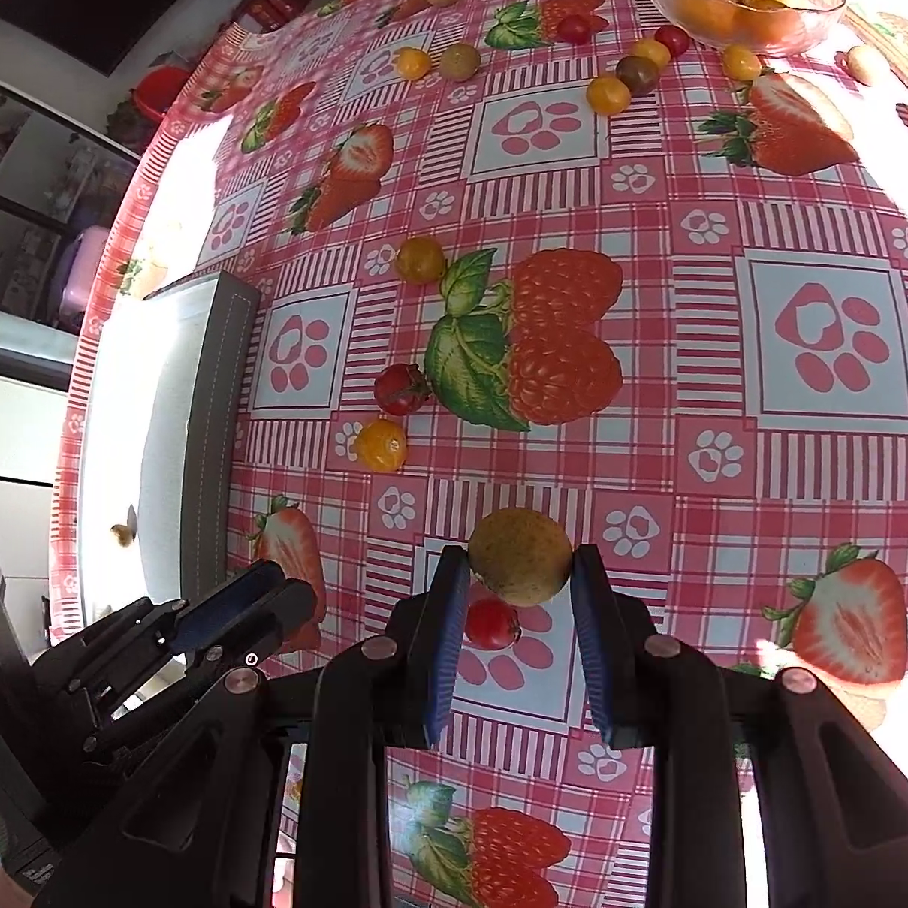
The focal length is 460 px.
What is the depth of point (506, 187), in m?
0.197
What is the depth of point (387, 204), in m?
0.222
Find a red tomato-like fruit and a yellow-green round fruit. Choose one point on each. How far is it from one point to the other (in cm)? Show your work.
Red tomato-like fruit: pixel (401, 387), depth: about 17.9 cm
Yellow-green round fruit: pixel (522, 550), depth: about 11.3 cm
Gap in the image plane: about 6.8 cm
Depth gap = 17.9 - 11.3 = 6.6 cm
Total distance = sqrt(gap in the image plane^2 + depth gap^2) = sqrt(6.8^2 + 6.6^2) = 9.5 cm
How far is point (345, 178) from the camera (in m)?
0.239
